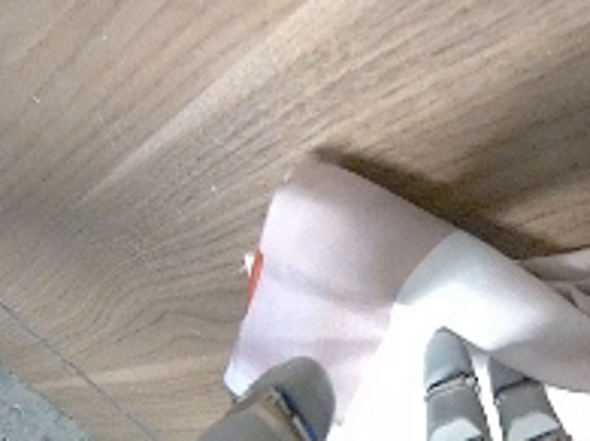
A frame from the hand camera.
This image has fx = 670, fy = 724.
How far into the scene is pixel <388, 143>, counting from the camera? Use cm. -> about 21.0 cm
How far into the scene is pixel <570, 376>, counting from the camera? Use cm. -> about 14.5 cm
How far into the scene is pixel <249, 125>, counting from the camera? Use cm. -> about 24.9 cm
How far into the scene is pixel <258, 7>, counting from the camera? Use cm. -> about 21.1 cm
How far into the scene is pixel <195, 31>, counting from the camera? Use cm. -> about 23.6 cm
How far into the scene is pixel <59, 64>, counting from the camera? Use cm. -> about 30.5 cm
